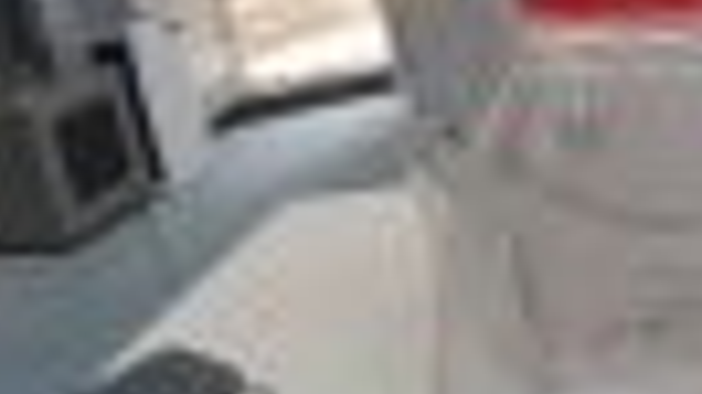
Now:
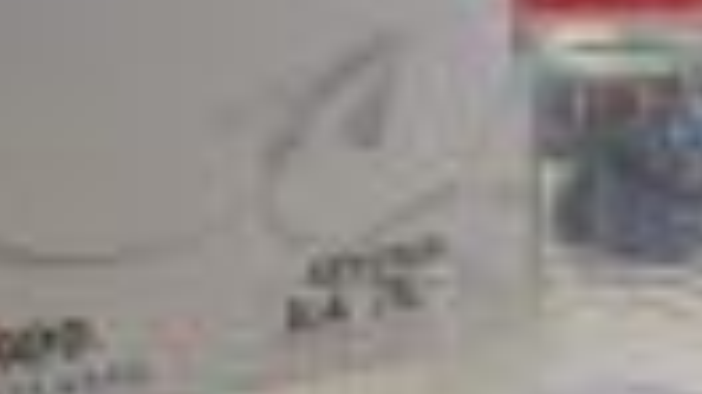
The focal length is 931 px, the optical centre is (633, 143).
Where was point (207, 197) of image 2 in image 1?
out of view
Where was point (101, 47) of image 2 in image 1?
out of view
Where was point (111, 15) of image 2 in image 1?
out of view
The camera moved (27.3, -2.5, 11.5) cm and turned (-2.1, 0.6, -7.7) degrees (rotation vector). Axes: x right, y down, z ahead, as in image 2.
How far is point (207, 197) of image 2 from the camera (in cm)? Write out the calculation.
In image 1: out of view, so can't triangulate
Estimated depth ≈ 35.6 cm
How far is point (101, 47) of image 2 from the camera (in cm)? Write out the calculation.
In image 1: out of view, so can't triangulate
Estimated depth ≈ 31.9 cm
